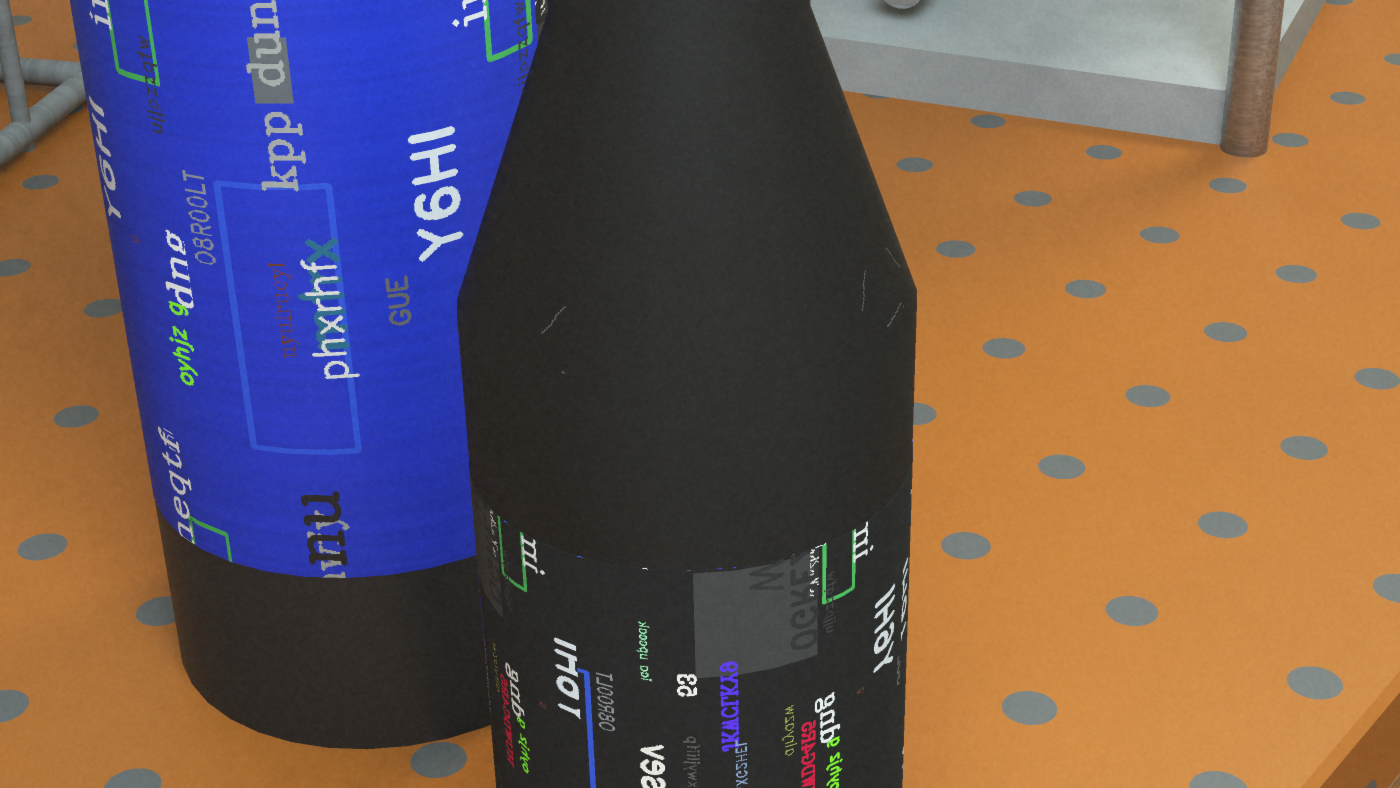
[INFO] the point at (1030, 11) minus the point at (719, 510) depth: 0.451 m.
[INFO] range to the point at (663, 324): 0.262 m.
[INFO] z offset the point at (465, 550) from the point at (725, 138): 0.153 m.
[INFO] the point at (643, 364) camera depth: 0.263 m.
